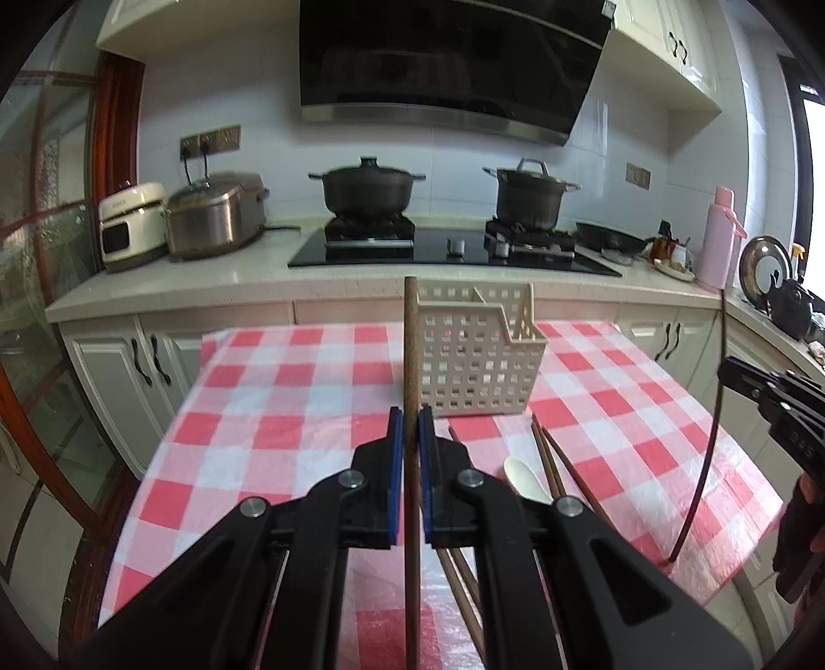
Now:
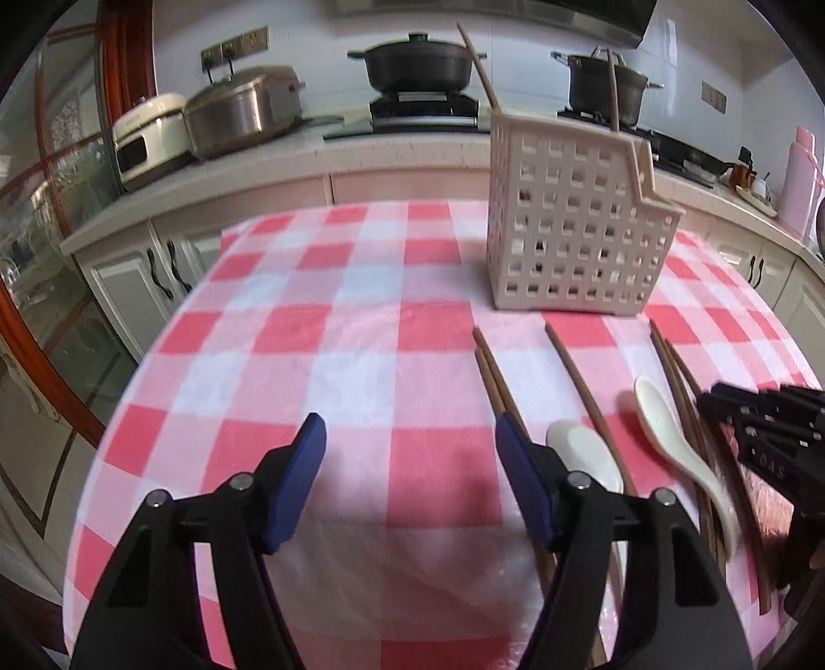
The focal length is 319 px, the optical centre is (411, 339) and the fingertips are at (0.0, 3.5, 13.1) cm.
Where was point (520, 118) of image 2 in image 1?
[424, 304]
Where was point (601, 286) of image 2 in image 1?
[489, 397]
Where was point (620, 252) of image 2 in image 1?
[499, 375]
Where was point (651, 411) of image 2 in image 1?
[515, 477]
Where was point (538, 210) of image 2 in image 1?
[437, 358]
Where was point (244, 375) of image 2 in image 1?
[250, 463]
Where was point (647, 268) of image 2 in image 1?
[523, 381]
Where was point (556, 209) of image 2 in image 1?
[450, 356]
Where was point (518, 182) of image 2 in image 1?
[424, 343]
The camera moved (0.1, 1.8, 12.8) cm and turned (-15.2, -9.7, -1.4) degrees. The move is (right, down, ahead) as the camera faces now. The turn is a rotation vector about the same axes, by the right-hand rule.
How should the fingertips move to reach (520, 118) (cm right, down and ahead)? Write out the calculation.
In image 1: (424, 304)
Lens distortion: too large to triangulate
Depth by eye ≈ 14.0 cm
Right of the camera ≈ 6.1 cm
Down from the camera ≈ -12.4 cm
From the fingertips = (right, down, depth) - fingertips = (6.1, -12.4, 14.0) - (0.0, 3.5, 13.1) = (6.1, -15.9, 0.9) cm
Is that point where the fingertips would close? no
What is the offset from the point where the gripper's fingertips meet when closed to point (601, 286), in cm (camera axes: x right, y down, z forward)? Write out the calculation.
In image 1: (489, 397)
Lens distortion: too large to triangulate
Depth by eye ≈ 21.3 cm
Right of the camera ≈ 14.7 cm
Down from the camera ≈ -4.1 cm
From the fingertips = (right, down, depth) - fingertips = (14.7, -4.1, 21.3) - (0.0, 3.5, 13.1) = (14.7, -7.6, 8.2) cm
Is that point where the fingertips would close? no
